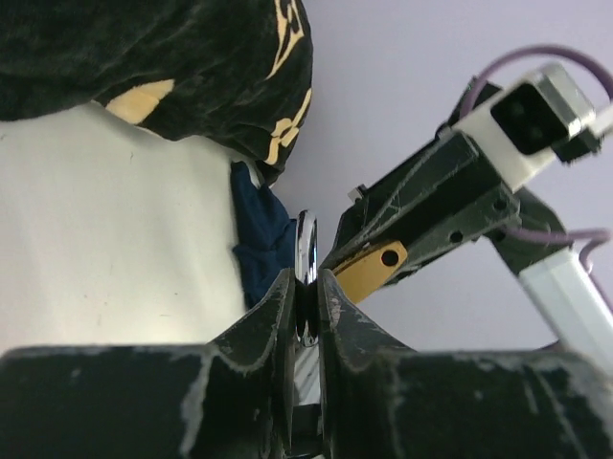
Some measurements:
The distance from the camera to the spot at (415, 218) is 240 millimeters.
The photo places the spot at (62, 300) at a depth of 289 millimeters.
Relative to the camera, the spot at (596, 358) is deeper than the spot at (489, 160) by 139 millimeters.
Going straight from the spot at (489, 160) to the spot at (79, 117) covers 366 millimeters.
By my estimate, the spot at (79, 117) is 357 millimeters from the camera.
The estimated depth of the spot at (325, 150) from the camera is 804 millimeters.
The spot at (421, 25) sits 737 millimeters from the camera.
